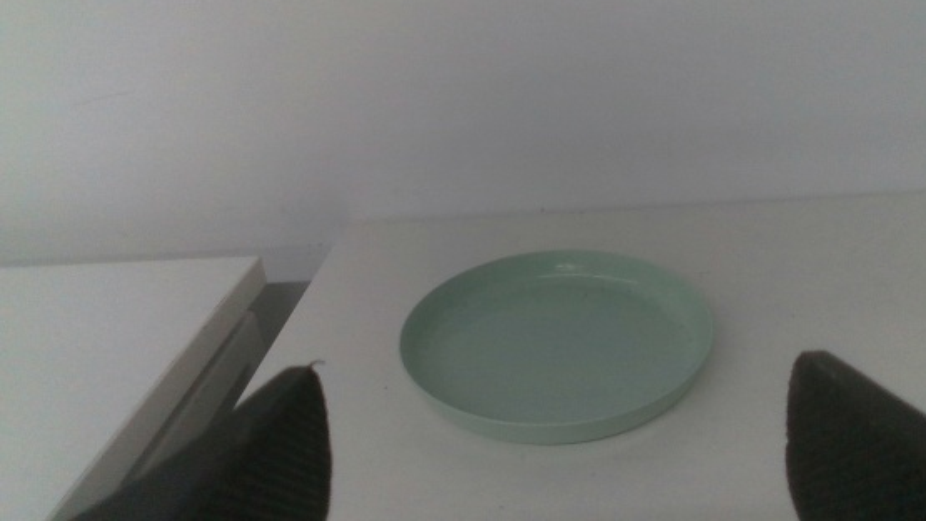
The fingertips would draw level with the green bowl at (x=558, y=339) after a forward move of 302 millimetres.
